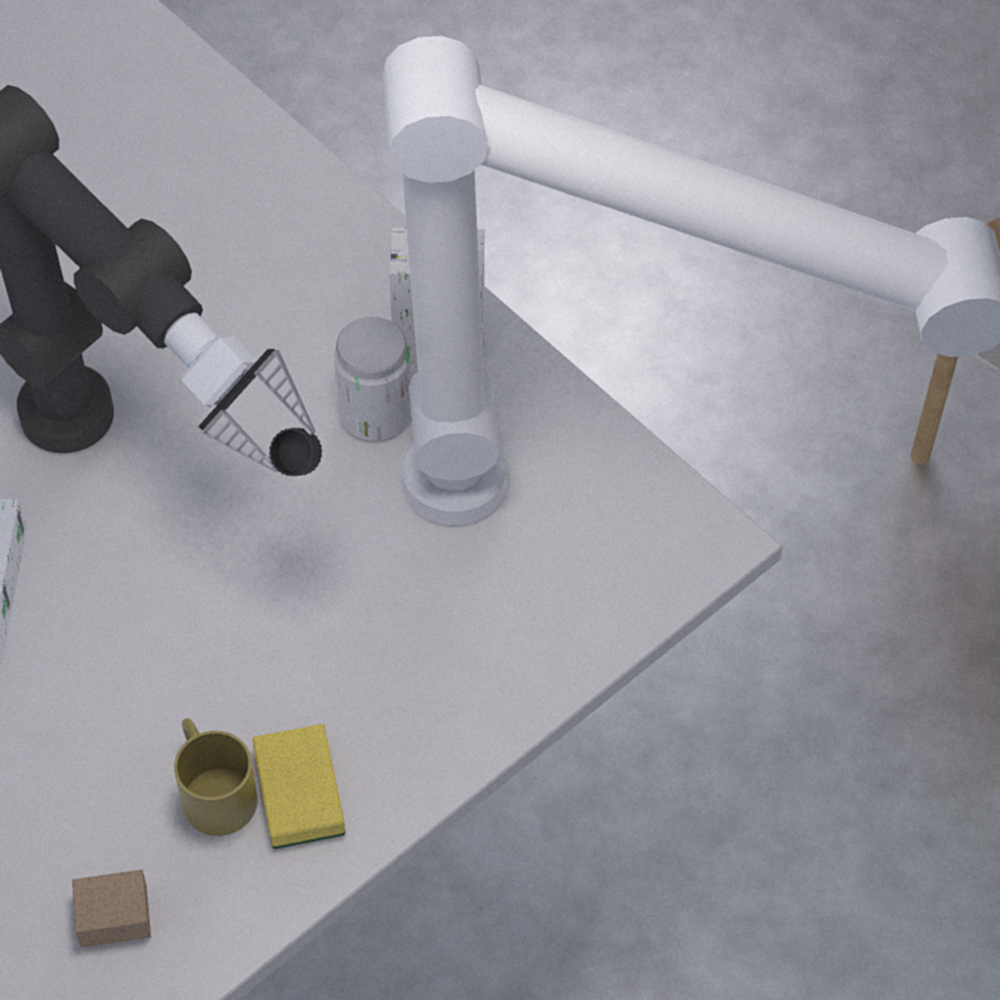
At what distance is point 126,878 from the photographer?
2.314 meters

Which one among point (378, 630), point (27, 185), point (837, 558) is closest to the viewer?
point (27, 185)

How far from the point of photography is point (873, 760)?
316.0 centimetres

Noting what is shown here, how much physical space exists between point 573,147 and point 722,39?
1.836m

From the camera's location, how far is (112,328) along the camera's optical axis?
7.750 feet

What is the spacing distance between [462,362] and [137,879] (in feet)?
1.936

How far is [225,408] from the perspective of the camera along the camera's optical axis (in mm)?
2331

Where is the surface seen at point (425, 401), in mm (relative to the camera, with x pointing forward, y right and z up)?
(2452, -75, 100)

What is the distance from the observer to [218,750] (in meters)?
2.384

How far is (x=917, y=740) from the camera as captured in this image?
125.07 inches

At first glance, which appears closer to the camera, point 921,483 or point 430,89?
point 430,89

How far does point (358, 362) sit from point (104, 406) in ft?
0.964

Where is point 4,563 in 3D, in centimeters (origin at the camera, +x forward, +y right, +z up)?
(248.4, -50.8, -6.5)

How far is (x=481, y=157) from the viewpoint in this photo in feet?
6.920

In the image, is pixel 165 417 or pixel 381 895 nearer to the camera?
pixel 165 417

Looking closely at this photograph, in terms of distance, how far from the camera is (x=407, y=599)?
2.532 m

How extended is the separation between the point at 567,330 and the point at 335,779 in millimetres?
1300
